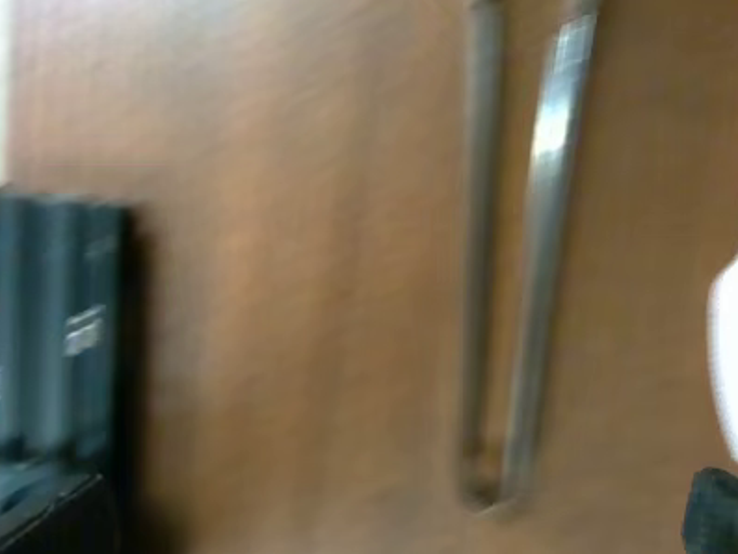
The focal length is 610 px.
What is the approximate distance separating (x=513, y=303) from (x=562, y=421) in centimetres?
5.0

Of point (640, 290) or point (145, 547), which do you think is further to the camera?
point (145, 547)

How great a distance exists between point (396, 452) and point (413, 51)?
0.156 meters

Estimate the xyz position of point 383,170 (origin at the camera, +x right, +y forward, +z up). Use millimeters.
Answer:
(6, 233, 41)

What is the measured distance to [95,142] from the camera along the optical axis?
246 millimetres

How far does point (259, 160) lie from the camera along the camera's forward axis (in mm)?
238

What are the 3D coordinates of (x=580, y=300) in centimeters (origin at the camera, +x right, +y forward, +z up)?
(8.1, 22.7, -0.9)

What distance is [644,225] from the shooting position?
0.729 ft

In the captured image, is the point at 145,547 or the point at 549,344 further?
the point at 145,547

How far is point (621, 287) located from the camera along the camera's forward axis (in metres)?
0.225

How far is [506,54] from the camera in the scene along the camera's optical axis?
22.5 centimetres

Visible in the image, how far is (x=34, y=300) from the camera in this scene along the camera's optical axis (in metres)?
0.231

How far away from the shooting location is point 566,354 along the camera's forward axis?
0.750 ft

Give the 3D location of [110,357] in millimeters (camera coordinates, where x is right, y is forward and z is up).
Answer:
(-97, 233, -31)

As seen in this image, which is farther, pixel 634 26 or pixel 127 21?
pixel 127 21

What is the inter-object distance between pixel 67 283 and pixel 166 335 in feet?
0.134

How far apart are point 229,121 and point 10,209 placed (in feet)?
0.283

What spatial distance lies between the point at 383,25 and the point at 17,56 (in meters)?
0.145

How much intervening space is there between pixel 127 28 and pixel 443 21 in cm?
12.2

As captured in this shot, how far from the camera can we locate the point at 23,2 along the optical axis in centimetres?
24.5

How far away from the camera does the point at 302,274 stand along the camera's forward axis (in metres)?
0.239
